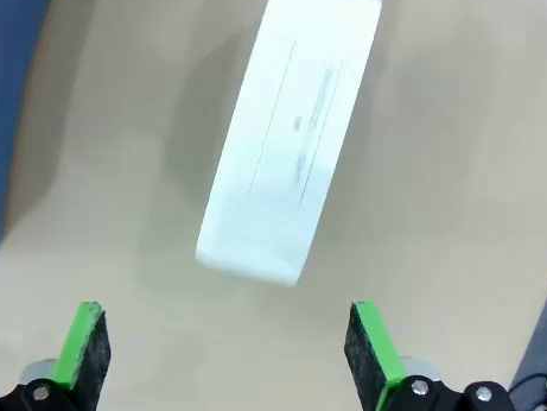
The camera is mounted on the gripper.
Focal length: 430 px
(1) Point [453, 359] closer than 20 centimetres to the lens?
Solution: Nope
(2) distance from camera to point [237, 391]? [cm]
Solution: Around 26.4 centimetres
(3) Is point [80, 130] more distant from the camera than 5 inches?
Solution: Yep
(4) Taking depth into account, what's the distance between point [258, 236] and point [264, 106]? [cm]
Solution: Around 5.3 centimetres
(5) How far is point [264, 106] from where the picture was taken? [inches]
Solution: Around 6.7 inches
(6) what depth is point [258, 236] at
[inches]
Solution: Around 6.9 inches
